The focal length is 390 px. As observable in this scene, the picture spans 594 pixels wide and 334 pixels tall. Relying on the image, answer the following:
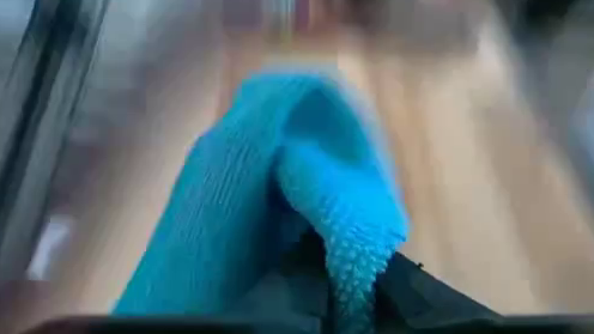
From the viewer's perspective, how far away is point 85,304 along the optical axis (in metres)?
0.192

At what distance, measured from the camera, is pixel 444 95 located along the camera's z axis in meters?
0.299

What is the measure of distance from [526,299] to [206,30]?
31.7 cm

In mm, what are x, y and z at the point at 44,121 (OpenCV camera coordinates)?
(-180, -33, 279)

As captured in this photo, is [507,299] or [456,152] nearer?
[507,299]

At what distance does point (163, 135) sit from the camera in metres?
0.270

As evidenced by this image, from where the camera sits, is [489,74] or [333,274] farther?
[489,74]

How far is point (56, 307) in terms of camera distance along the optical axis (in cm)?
19.2

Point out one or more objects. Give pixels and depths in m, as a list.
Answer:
- cloth [350, 242]: 0.079 m

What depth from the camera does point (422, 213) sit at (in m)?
0.229

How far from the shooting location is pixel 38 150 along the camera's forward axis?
0.260 meters

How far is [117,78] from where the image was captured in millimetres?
310

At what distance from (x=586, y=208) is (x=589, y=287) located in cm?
5.5

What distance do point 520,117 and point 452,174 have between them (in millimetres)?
84

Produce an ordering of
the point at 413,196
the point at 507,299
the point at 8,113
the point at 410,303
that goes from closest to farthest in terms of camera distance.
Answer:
the point at 410,303 → the point at 507,299 → the point at 413,196 → the point at 8,113

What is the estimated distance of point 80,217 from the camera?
22.6cm

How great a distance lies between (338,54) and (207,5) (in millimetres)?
126

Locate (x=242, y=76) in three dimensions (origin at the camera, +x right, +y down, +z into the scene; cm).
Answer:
(-4.3, -7.2, 31.1)
